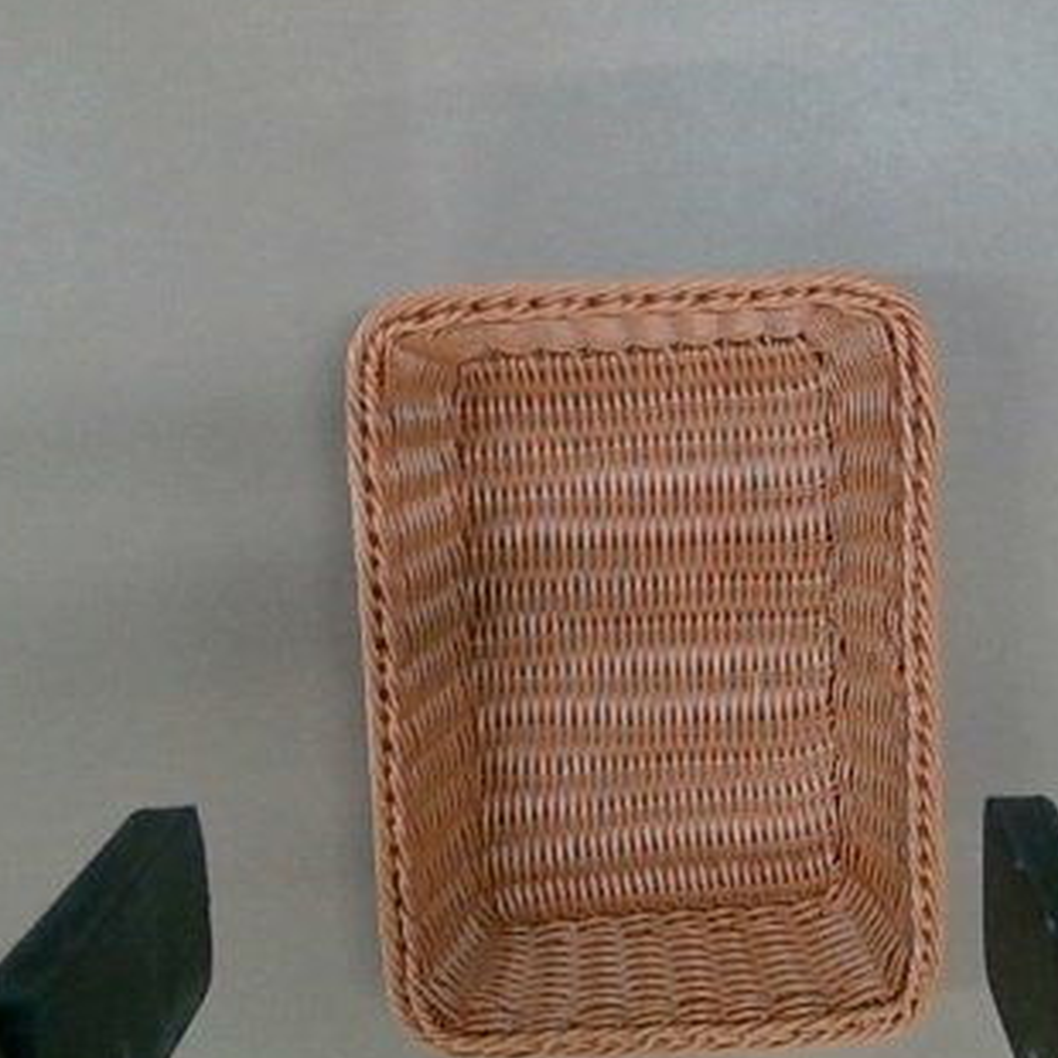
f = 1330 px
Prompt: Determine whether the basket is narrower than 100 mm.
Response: Nope

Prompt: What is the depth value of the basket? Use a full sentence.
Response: From the lens, the basket is about 600 mm away.

